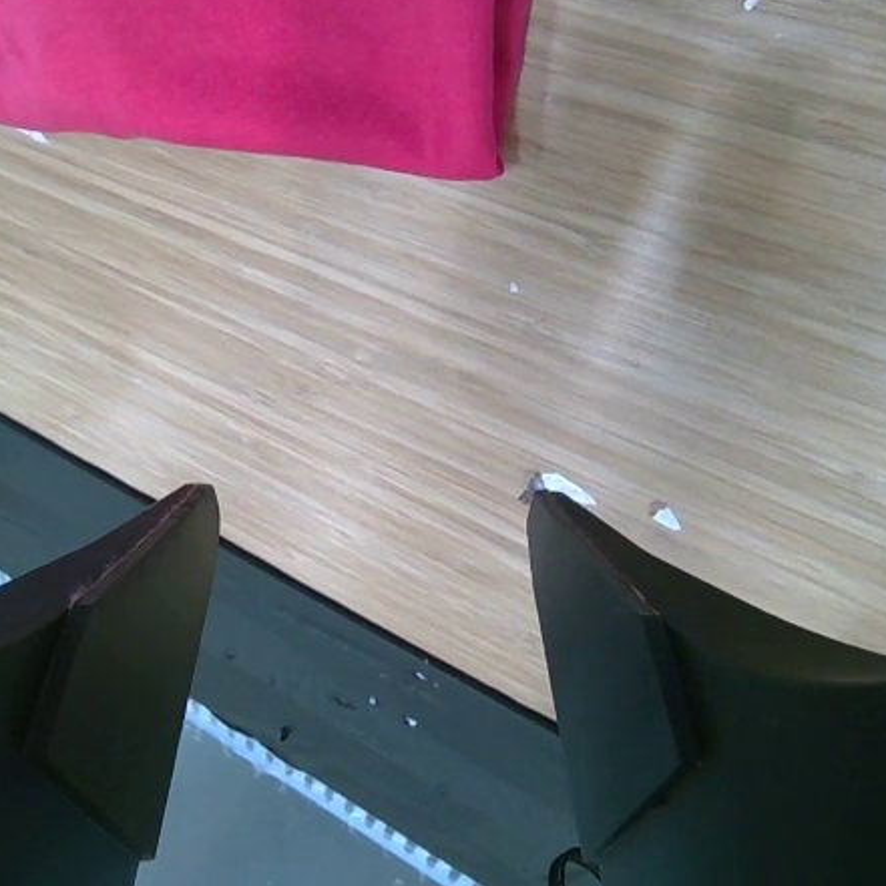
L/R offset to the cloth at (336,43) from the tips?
0.9 cm to the left
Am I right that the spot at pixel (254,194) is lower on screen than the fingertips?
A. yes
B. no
B.
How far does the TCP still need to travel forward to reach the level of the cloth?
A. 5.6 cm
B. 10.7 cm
B.
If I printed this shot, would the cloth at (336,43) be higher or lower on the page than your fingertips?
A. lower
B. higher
B.
